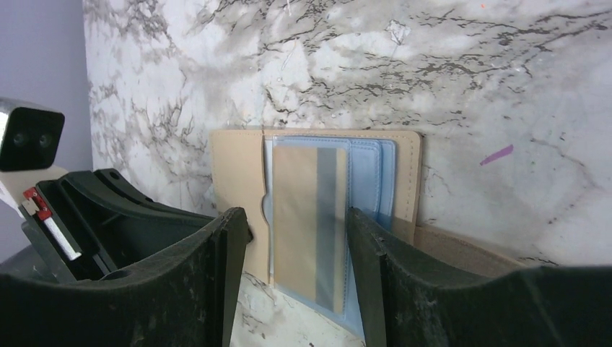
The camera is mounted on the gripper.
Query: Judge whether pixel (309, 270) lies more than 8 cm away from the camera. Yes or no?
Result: Yes
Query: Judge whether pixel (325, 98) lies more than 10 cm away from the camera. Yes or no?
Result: Yes
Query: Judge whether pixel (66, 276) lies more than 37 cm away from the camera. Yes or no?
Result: No
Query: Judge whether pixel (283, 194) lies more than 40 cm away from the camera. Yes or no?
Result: No
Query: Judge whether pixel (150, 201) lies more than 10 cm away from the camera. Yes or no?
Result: Yes
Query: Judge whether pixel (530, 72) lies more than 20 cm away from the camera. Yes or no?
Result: No
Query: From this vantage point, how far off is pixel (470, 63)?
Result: About 11.5 cm
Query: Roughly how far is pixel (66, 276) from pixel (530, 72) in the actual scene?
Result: About 25.0 cm
